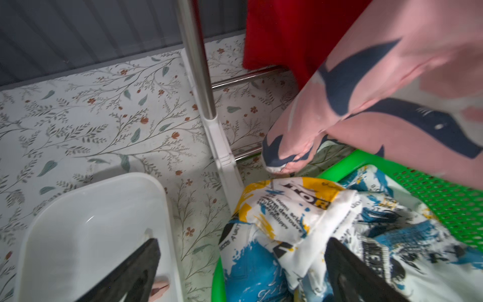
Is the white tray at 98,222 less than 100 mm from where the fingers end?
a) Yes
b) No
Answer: b)
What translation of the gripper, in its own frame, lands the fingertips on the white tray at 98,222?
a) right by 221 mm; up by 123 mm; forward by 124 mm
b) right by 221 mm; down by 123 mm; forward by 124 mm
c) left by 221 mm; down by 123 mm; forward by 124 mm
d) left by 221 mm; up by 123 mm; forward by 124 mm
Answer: c)
